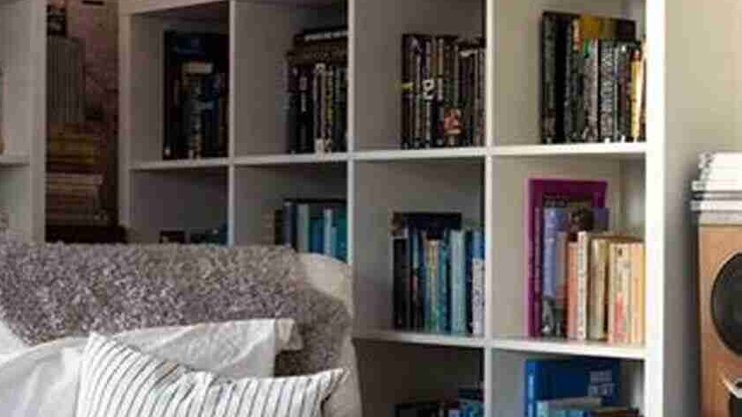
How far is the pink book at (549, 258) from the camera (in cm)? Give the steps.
Edge pixels: (562, 179), (557, 338)
Actual size ≈ 31.2 cm
Apparent size = √((562 − 557)² + (338 − 179)²) = 159 px
Focal length ≈ 1960 px
Distance from the camera = focal length × actual size / apparent size = 1960 × 31.2 / 159 = 384.6 cm
